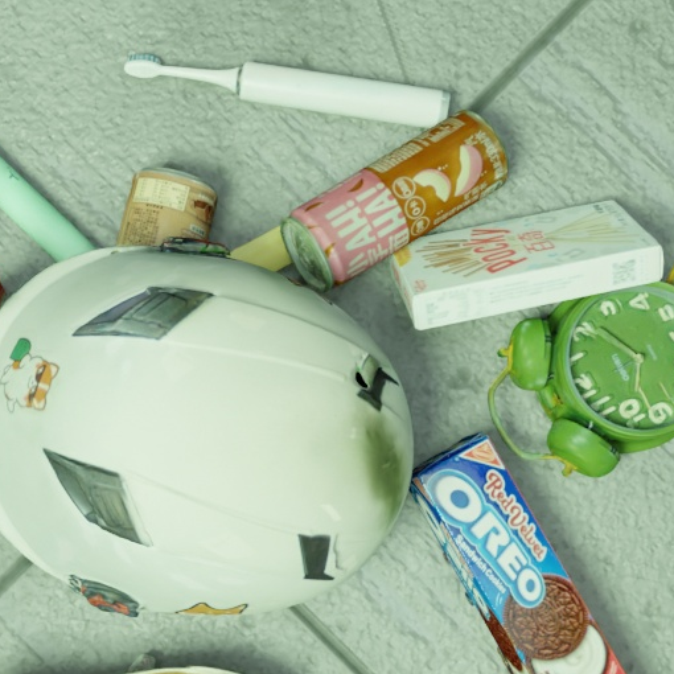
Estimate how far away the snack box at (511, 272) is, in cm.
78.1
